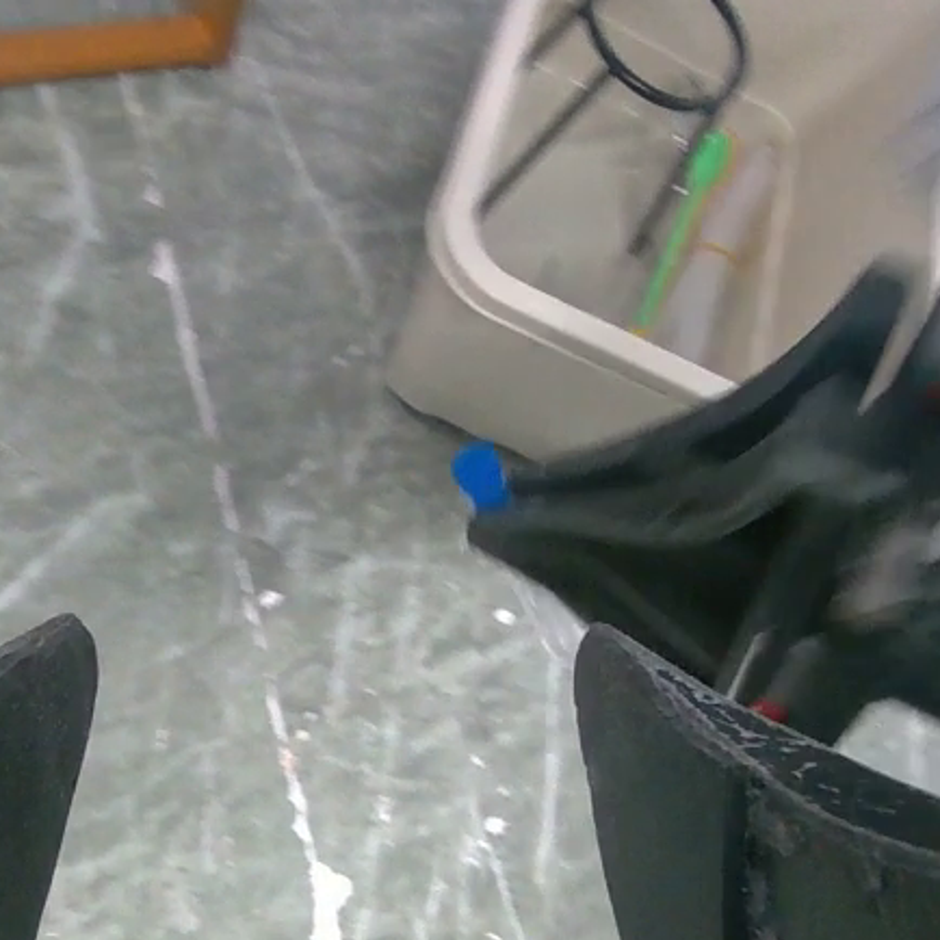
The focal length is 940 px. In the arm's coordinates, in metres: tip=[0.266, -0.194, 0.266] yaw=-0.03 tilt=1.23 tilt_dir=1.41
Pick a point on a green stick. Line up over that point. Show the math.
Green stick: at (679, 219)
Spot straight below the gripper: (141, 751)
Offset right in the image ≈ 0.241 m
Offset up in the image ≈ 0.273 m
Image right, in the arm's axes = (cos(yaw), sin(yaw)) = (cos(-0.03), sin(-0.03)) = (1.000, -0.030)
Image up, in the arm's axes = (-sin(yaw), cos(yaw)) = (0.030, 1.000)
Move = offset right * image right + offset up * image up = 0.241 * (1.000, -0.030) + 0.273 * (0.030, 1.000) = (0.249, 0.266) m
Goal = tip + move = (0.266, -0.194) + (0.249, 0.266) = (0.515, 0.072) m
Distance to move = sqrt(0.249^2 + 0.266^2) = 0.364 m
Lined up before the move (within 0.02 m)? 0.364 >= 0.02, so no
